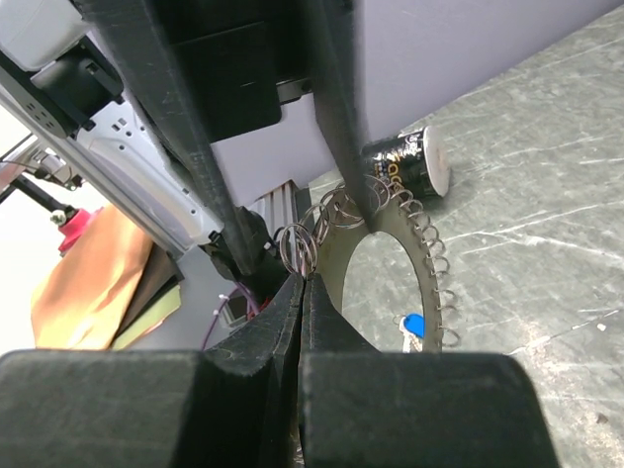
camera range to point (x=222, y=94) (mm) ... 169
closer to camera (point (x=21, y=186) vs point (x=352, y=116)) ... point (x=352, y=116)
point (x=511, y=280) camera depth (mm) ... 412
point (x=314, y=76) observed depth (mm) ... 154
